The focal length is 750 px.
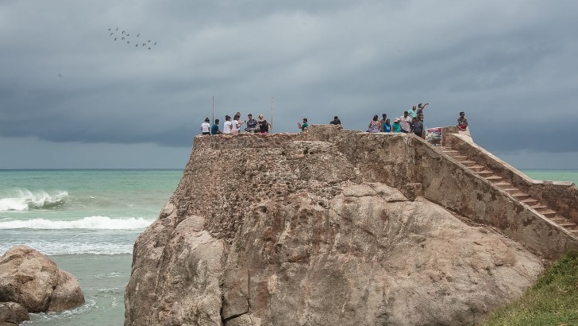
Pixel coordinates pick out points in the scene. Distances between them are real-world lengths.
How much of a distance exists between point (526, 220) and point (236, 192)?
7.18 meters

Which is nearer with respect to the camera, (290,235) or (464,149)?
(290,235)

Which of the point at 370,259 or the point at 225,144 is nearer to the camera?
the point at 370,259

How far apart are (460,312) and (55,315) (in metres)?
14.8

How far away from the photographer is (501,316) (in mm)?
15713

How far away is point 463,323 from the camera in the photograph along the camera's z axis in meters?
16.2

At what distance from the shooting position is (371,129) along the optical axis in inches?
931

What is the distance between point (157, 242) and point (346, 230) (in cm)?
555

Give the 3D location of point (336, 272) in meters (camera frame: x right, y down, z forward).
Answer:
(1.09, 2.51, 17.18)

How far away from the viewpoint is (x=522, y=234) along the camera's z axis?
1787 centimetres

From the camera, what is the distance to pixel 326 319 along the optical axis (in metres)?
16.7

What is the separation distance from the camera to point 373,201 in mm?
18345

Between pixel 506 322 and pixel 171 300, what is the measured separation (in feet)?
26.4

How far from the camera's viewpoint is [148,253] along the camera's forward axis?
20.1 meters

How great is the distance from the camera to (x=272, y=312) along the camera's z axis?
676 inches

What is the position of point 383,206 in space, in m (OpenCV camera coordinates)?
(2.32, 1.06, 18.28)

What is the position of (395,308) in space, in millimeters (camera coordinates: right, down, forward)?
(2359, 3201, 16500)

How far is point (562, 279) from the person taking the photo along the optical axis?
16.5m

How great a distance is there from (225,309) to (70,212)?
45845 millimetres

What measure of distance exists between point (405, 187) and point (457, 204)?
136 cm
